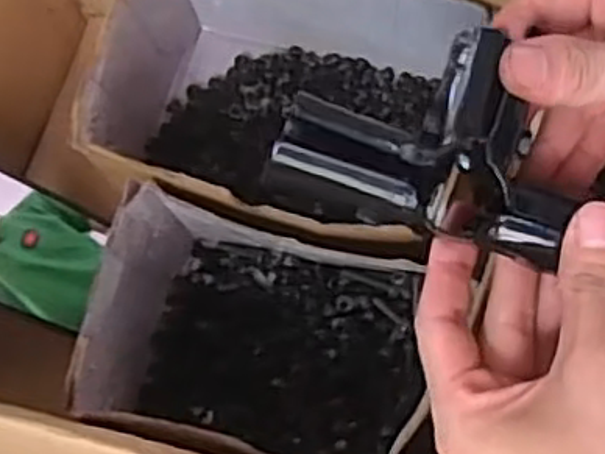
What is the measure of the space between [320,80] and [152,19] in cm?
11.0

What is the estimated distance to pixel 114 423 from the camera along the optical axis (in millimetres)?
464

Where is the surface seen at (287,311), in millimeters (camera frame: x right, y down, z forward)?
(-8, 49, 553)

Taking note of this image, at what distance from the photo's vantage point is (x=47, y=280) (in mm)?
557

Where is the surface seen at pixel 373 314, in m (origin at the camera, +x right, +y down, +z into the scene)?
(0.041, 0.050, 0.544)

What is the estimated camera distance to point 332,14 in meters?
0.58

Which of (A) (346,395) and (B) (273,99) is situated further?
(B) (273,99)

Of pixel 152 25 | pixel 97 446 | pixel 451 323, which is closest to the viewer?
pixel 451 323

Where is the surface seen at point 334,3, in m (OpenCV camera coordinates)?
(0.020, -0.135, 0.568)

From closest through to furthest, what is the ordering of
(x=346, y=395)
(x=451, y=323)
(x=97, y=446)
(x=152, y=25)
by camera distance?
(x=451, y=323)
(x=97, y=446)
(x=346, y=395)
(x=152, y=25)

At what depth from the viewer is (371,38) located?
1.938 feet

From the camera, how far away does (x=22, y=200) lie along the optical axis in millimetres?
545

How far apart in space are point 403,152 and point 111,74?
277mm

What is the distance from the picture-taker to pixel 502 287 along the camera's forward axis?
1.122 feet

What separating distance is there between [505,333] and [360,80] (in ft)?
1.00

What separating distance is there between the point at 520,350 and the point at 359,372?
19.8 cm

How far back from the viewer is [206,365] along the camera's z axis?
0.56 m

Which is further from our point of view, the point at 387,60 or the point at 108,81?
the point at 387,60

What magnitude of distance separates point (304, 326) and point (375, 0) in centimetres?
19.5

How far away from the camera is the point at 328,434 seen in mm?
517

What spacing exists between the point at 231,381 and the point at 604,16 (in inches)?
12.24

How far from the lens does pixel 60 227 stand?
0.56 metres

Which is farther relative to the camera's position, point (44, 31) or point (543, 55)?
point (44, 31)
